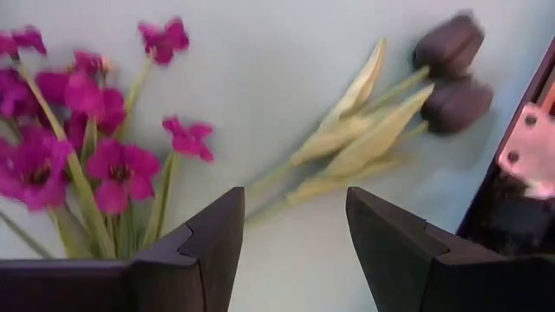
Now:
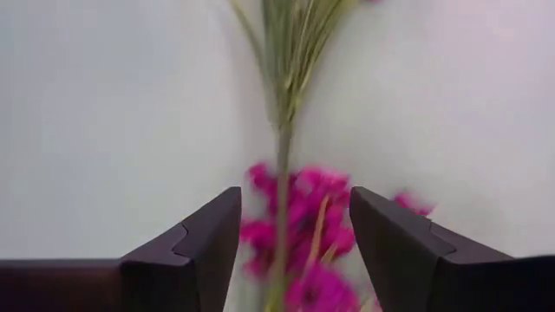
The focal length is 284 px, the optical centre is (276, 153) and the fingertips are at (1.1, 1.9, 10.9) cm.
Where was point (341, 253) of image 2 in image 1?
[106, 128]
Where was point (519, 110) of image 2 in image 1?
out of view
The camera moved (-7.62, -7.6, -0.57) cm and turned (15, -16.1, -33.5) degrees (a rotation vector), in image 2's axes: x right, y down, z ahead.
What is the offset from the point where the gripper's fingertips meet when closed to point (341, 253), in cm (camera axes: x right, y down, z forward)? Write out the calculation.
In image 1: (106, 128)
Lens distortion: small
Corrected for the turn = (106, 128) rotated by (-15, 16.1, 33.5) degrees = (216, 140)
Disparity in x = 216 − 341 = -125 px
Pixels from centre = 216 − 276 = -60 px
Depth = (focal length × move right − pixels from centre × move ahead) ÷ disparity = (284 × (-7.62) − (-60) × (-0.57)) ÷ (-125) = (-2164.08 − 34.2) ÷ (-125) = -2198.28 ÷ (-125) = 17.6 cm
Right of the camera = (x − centre x) × depth ÷ focal length = (341 − 276) × 17.6 ÷ 284 = 4.0 cm
Down from the camera = (y − centre y) × depth ÷ focal length = (253 − 153) × 17.6 ÷ 284 = 6.2 cm
Offset = (right, down, depth) − fingertips = (4.0, 6.2, 17.6) − (1.1, 1.9, 10.9) = (2.9, 4.3, 6.7) cm
Between the fingers? no
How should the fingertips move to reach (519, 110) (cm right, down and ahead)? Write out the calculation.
In image 1: out of view, so can't triangulate
Estimated depth ≈ 20.1 cm
Right of the camera ≈ 17.5 cm
Down from the camera ≈ -3.1 cm
Offset = (right, down, depth) − fingertips = (17.5, -3.1, 20.1) − (1.1, 1.9, 10.9) = (16.4, -5.0, 9.2) cm
Between the fingers? no
